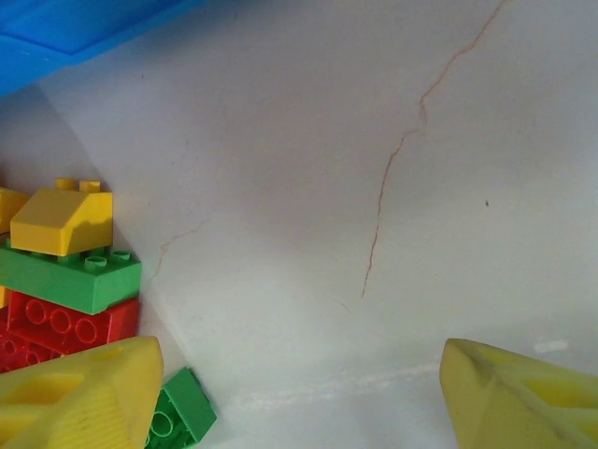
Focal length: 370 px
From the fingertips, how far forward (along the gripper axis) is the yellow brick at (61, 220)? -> The yellow brick at (61, 220) is 80mm ahead.
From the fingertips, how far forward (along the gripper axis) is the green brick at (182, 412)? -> The green brick at (182, 412) is 44mm ahead.
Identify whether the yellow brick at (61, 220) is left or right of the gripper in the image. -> Left for the yellow brick at (61, 220).
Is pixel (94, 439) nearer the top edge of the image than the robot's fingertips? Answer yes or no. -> No.
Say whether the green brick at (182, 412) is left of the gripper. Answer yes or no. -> yes
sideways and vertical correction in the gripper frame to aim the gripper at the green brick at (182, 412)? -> Move 56mm to the left and 83mm down.
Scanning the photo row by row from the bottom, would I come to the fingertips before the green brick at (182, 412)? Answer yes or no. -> No.
